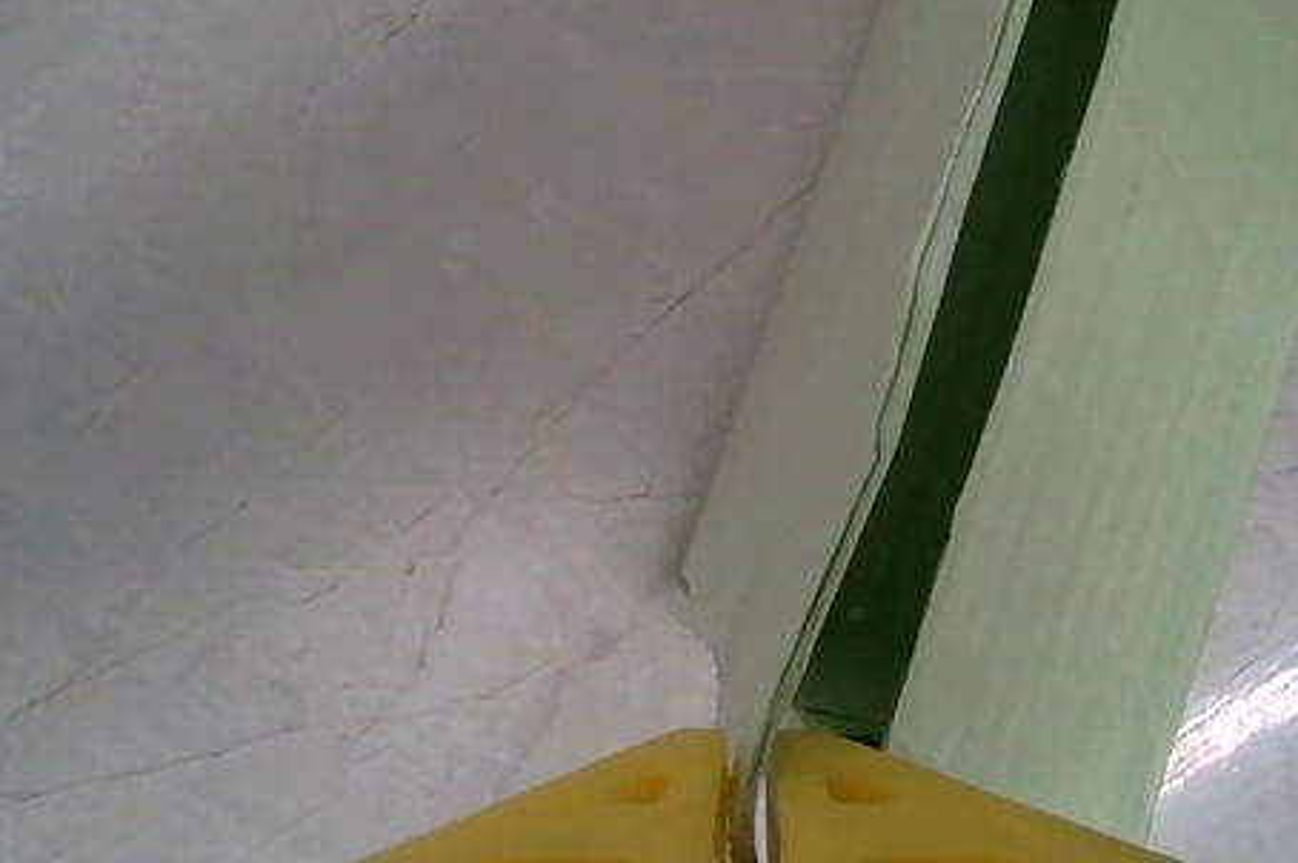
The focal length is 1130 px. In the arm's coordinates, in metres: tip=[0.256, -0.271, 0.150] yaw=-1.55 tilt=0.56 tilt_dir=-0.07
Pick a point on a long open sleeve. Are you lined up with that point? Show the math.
Long open sleeve: at (1185, 247)
Spot straight below the gripper: (706, 610)
Offset right in the picture ≈ 0.049 m
Offset up in the picture ≈ 0.050 m
Picture right, in the arm's axes = (cos(yaw), sin(yaw)) = (cos(-1.55), sin(-1.55)) = (0.021, -1.000)
Picture up, in the arm's axes = (-sin(yaw), cos(yaw)) = (1.000, 0.021)
Move = offset right × picture right + offset up × picture up = 0.049 × (0.021, -1.000) + 0.050 × (1.000, 0.021) = (0.051, -0.048) m
Goal = tip + move = (0.256, -0.271) + (0.051, -0.048) = (0.307, -0.319) m
Length of the move = √(0.051² + (-0.048)²) = 0.070 m
Lined up (within 0.02 m)? 0.070 ≥ 0.02, so no
